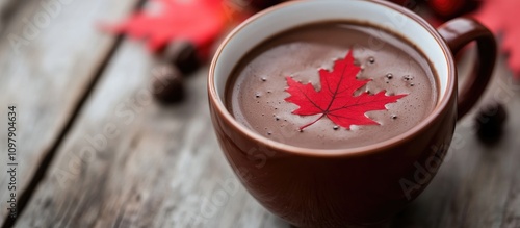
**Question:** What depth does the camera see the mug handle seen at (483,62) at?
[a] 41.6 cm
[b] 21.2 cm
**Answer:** a

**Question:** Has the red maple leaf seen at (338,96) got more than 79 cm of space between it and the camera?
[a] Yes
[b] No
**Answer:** b

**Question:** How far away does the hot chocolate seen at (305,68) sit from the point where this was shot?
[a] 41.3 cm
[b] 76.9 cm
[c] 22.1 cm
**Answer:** a

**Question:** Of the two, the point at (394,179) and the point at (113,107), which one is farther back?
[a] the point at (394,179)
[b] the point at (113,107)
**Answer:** b

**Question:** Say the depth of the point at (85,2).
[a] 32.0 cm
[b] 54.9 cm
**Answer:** b

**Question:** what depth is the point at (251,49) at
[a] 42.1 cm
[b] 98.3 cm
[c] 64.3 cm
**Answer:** a

